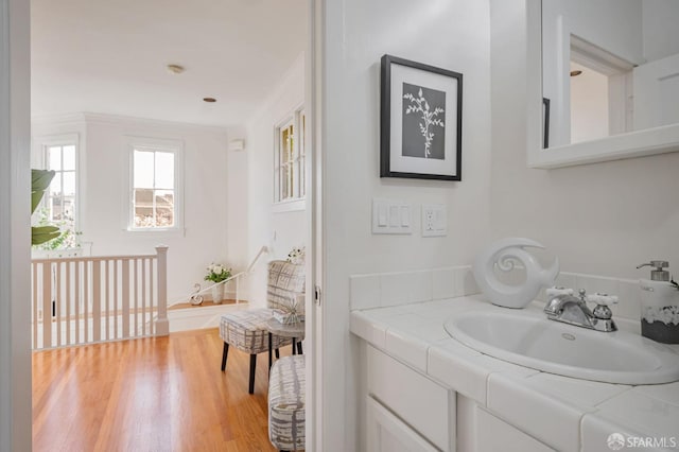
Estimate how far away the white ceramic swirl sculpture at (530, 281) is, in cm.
120.3
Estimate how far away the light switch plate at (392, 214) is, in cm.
120.6
